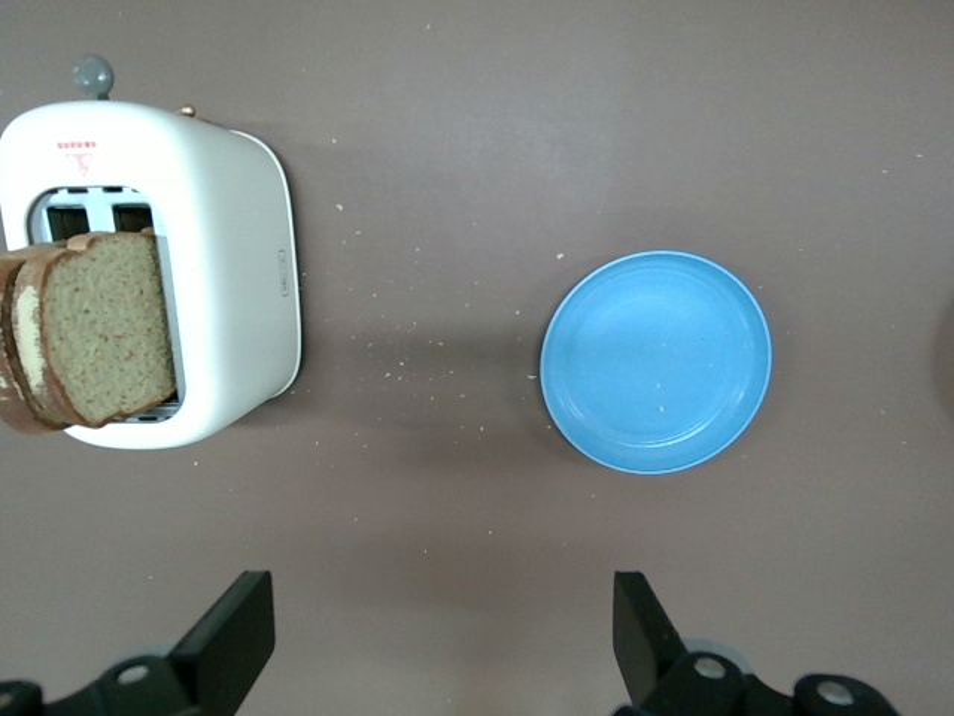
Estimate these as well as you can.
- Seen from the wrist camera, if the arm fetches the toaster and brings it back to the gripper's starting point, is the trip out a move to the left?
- yes
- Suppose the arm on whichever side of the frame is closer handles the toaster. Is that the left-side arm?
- yes
